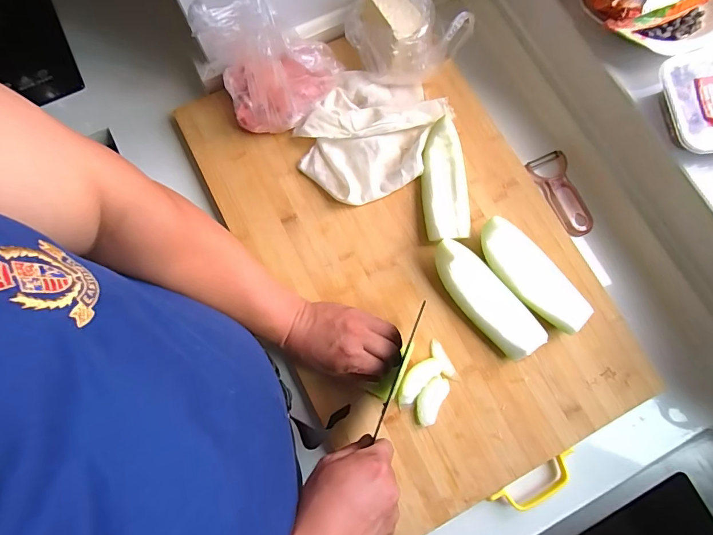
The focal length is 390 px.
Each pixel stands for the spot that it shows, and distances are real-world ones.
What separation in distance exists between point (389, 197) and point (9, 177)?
40.6cm

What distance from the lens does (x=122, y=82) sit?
607mm

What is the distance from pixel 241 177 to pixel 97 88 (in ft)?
0.951

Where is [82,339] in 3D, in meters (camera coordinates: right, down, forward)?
(-0.117, 0.031, 0.168)

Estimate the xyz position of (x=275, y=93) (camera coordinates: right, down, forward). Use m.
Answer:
(-0.106, -0.227, 0.514)

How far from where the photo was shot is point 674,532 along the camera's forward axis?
680 mm

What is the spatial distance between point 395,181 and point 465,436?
33.5 centimetres

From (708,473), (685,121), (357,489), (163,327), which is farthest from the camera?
(708,473)

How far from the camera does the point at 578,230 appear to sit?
55.1 cm

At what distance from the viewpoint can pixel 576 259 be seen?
0.536 meters

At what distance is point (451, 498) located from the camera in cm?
46.2

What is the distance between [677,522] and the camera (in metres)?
0.688

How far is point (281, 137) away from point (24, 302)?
0.446 metres

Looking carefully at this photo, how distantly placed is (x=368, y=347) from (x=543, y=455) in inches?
10.31

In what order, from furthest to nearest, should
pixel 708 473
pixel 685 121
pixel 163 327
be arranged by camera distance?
pixel 708 473
pixel 685 121
pixel 163 327

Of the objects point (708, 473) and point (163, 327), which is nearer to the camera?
point (163, 327)

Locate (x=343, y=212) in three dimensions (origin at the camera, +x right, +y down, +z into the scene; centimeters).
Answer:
(-1.8, -7.5, 53.4)

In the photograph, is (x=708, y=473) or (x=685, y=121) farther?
(x=708, y=473)

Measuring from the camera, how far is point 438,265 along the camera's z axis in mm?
489

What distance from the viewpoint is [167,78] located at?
613 millimetres

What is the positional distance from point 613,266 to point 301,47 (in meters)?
0.579

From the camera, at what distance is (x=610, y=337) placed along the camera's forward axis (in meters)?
0.503
